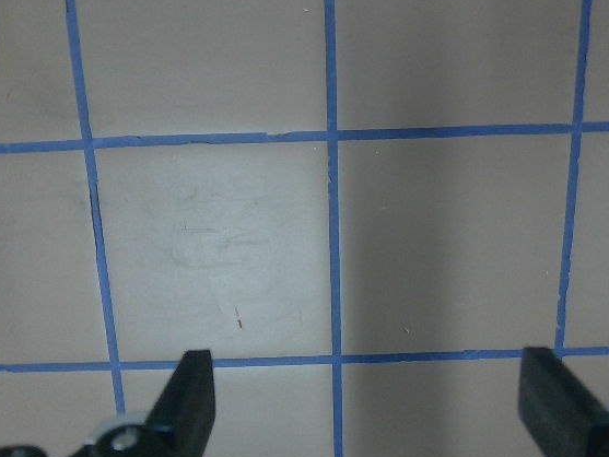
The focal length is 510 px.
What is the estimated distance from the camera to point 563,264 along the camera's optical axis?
20.26 inches

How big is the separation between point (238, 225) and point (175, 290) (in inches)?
3.80

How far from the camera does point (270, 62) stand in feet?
1.59

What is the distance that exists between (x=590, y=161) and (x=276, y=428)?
432 mm

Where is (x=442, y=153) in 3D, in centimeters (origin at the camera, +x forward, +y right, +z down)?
(49.5, 13.5, -7.3)

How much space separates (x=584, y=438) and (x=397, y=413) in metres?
0.48

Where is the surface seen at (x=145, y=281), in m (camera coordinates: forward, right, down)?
(0.536, -0.163, 0.055)

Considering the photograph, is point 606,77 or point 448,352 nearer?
point 606,77

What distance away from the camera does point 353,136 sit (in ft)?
1.62

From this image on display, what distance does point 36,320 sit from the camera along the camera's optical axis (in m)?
0.55

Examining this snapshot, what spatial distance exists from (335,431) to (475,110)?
0.37 metres

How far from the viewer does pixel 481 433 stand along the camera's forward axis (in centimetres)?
56.0

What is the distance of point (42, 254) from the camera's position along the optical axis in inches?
21.00

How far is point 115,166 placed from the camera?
511 millimetres

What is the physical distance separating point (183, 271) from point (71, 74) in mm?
215

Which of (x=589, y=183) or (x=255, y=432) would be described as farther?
(x=255, y=432)

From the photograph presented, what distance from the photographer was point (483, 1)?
1.520 ft

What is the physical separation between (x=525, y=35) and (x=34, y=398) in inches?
24.72

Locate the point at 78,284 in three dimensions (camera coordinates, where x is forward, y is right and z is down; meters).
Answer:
(0.539, -0.233, 0.058)

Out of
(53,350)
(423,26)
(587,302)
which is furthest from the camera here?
(53,350)

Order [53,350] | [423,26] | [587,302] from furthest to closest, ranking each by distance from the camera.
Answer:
[53,350], [587,302], [423,26]

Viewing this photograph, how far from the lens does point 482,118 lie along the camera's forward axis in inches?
19.14

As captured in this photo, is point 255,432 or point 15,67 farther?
point 255,432
